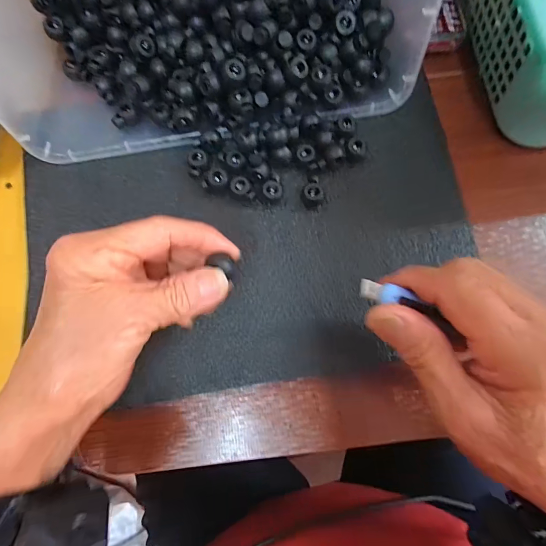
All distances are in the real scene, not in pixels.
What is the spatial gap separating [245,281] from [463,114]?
23.2 cm

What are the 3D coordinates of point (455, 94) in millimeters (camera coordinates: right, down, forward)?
(157, -153, 298)

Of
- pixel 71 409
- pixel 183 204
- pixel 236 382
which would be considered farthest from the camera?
pixel 183 204

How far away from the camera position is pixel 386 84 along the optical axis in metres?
0.28

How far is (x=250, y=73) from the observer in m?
0.26

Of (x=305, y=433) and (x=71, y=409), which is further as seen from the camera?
(x=305, y=433)

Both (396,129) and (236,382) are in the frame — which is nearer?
(236,382)

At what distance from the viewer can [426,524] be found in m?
0.30

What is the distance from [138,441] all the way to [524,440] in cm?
23.3

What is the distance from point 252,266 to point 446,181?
0.17 m

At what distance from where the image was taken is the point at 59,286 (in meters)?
0.15

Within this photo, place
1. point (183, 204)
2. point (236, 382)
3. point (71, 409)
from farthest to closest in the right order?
point (183, 204) → point (236, 382) → point (71, 409)

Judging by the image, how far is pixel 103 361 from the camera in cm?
15.5

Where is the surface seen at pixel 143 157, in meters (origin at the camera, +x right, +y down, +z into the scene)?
(-0.104, -0.093, 0.281)

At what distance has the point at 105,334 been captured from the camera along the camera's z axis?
0.15 metres

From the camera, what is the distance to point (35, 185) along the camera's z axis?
0.919ft

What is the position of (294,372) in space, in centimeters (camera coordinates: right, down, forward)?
(1.6, 7.1, 25.0)

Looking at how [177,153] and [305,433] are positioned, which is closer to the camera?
[305,433]

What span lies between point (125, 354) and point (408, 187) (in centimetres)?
23.8

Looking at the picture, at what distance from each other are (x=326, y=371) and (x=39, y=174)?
27.4 centimetres

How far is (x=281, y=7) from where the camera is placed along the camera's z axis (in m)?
0.24

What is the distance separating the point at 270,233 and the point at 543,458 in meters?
0.20

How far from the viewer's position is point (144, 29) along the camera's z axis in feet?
0.87
